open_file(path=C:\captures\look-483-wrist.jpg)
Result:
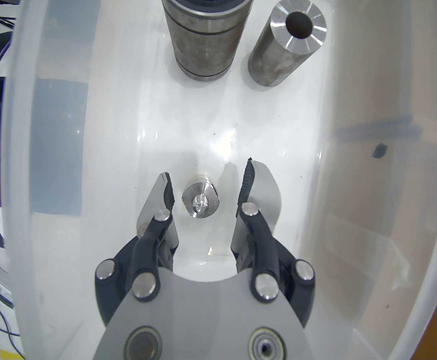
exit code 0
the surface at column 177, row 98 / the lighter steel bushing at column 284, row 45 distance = 89 millimetres
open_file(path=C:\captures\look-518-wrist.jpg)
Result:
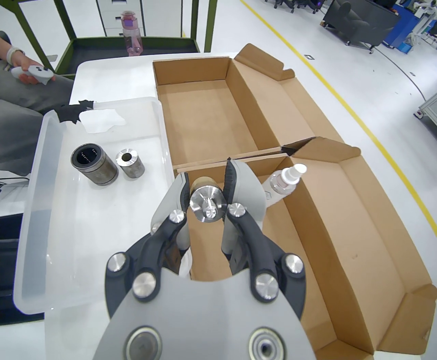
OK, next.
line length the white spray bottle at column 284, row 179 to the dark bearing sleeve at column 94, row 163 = 294 millimetres
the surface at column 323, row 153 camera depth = 331 millimetres
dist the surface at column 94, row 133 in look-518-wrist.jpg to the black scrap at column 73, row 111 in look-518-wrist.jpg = 57 millimetres
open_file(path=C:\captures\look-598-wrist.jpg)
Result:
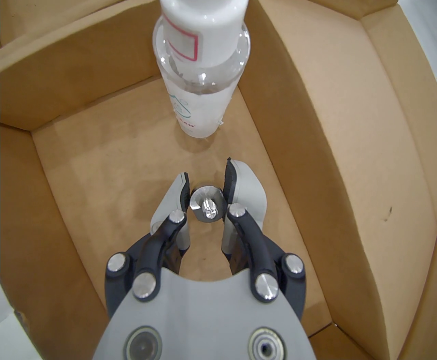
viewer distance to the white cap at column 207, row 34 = 46 millimetres
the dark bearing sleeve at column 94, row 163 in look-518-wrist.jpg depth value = 259 millimetres
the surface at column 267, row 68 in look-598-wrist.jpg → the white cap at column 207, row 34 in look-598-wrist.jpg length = 86 millimetres
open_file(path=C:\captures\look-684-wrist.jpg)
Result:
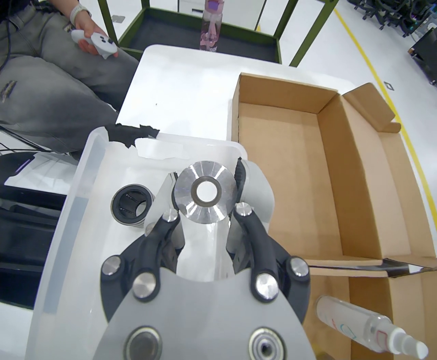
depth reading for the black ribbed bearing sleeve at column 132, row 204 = 238 millimetres
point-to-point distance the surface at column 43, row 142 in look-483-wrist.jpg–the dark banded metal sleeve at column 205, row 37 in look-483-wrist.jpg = 163 millimetres
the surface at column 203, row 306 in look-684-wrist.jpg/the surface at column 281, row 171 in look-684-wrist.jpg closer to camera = The surface at column 203, row 306 in look-684-wrist.jpg
